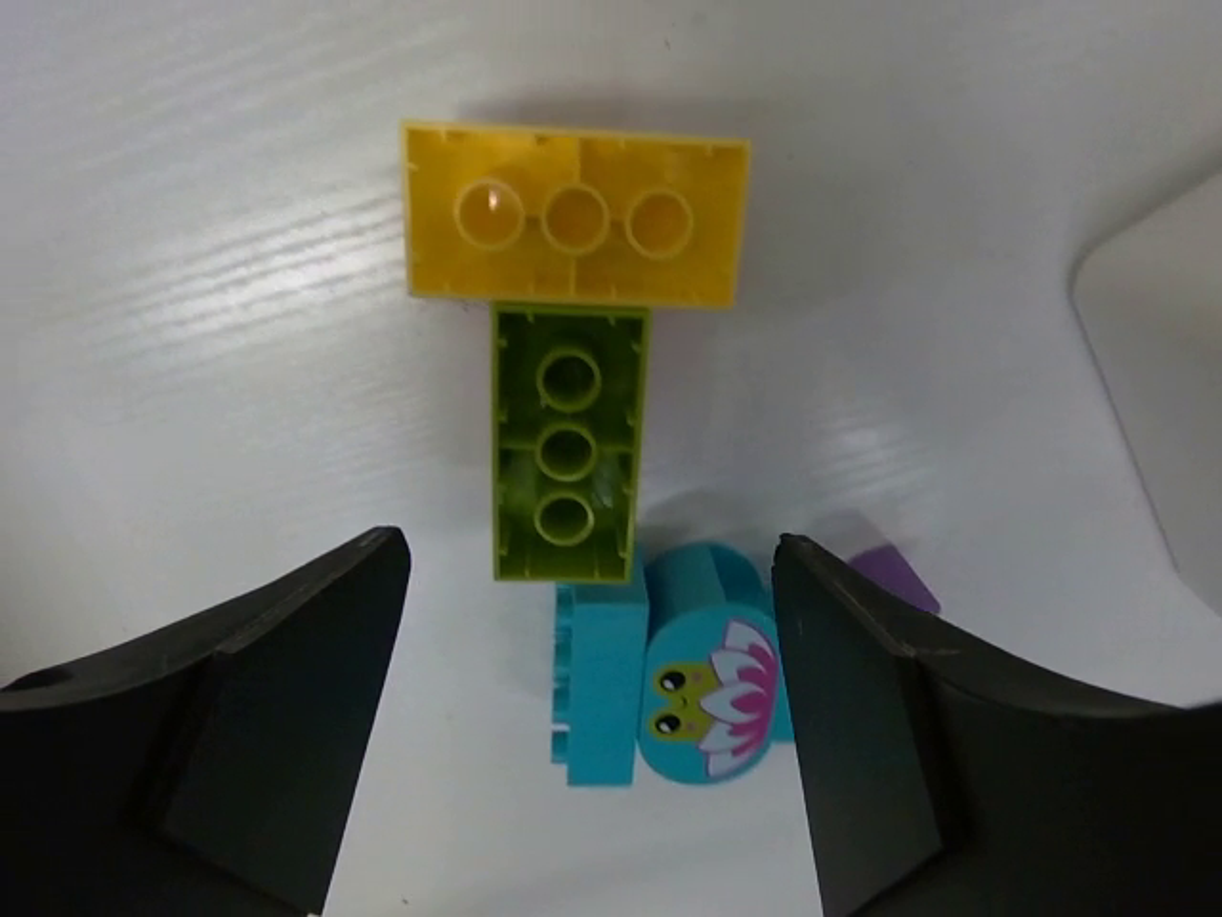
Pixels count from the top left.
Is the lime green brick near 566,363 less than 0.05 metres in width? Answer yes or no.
yes
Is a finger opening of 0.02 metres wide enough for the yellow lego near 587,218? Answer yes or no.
no
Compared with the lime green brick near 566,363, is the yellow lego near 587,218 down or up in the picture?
up
